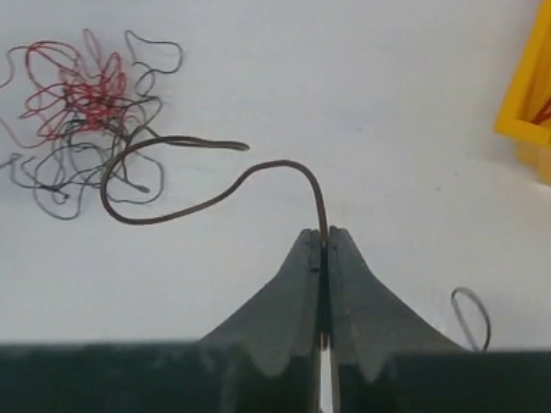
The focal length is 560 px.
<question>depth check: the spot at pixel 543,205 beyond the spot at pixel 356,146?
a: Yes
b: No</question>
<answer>b</answer>
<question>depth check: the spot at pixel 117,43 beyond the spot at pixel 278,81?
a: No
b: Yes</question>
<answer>b</answer>
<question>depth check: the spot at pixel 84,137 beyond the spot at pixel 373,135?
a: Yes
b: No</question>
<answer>a</answer>
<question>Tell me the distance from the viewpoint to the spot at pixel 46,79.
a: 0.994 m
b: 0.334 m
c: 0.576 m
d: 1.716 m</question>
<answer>c</answer>
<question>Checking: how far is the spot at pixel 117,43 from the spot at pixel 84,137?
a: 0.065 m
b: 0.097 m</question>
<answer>b</answer>
